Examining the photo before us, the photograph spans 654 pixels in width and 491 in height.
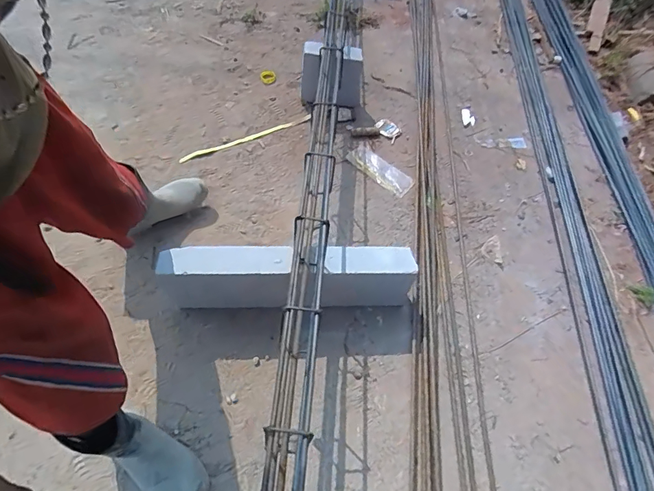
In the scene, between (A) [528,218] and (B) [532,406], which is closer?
(B) [532,406]

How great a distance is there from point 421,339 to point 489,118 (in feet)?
3.310

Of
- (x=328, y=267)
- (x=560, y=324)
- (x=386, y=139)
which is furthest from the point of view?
(x=386, y=139)

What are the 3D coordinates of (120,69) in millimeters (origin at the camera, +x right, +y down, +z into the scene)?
(-869, -744, 1757)

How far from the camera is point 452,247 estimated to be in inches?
48.74

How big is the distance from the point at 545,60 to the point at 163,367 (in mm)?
1941

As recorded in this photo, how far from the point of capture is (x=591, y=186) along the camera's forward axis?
141.0 centimetres

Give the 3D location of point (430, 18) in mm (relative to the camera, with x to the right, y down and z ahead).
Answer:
(483, -1058, 1874)

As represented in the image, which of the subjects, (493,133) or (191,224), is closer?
(191,224)

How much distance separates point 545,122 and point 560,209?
0.445 meters

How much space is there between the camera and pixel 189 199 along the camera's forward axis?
51.01 inches

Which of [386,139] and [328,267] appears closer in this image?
[328,267]

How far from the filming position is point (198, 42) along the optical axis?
68.20 inches

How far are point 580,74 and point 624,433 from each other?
149.2 cm

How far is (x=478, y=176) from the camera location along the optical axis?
4.635 ft

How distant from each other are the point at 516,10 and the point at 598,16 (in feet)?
1.213

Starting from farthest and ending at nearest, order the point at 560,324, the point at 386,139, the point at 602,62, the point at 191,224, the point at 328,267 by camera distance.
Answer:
1. the point at 602,62
2. the point at 386,139
3. the point at 191,224
4. the point at 560,324
5. the point at 328,267

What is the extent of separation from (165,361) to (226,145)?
0.735m

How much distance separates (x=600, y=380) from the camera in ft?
3.351

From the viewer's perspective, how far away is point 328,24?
4.686 feet

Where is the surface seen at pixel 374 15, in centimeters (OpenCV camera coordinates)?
(22.3, -107.8, 189.8)

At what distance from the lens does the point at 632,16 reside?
185.4 cm

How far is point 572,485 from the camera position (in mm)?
880
